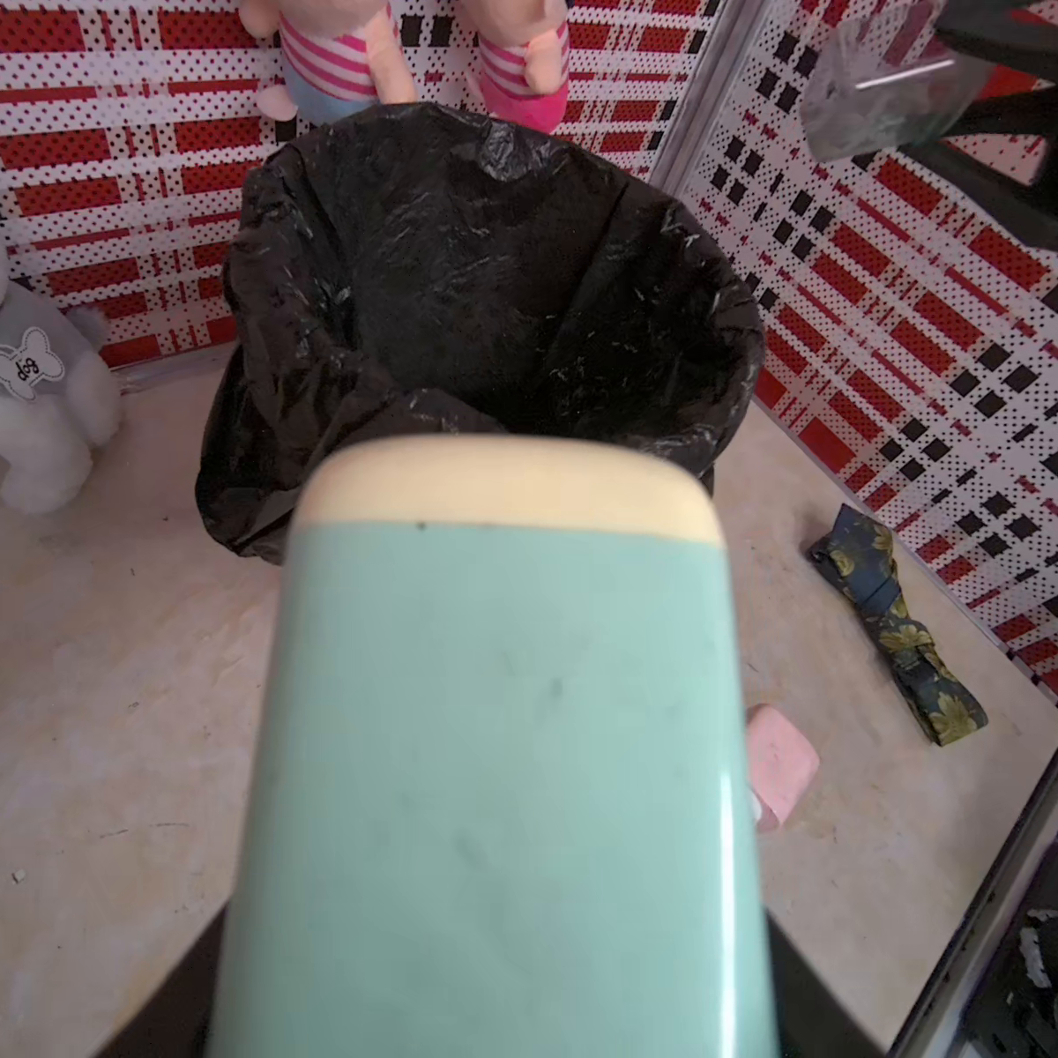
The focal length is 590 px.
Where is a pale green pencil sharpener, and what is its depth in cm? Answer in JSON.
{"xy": [496, 887], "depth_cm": 5.4}
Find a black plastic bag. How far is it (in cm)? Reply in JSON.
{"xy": [467, 280], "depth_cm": 38.4}
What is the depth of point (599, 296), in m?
0.362
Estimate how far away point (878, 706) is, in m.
0.544
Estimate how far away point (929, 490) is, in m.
0.691
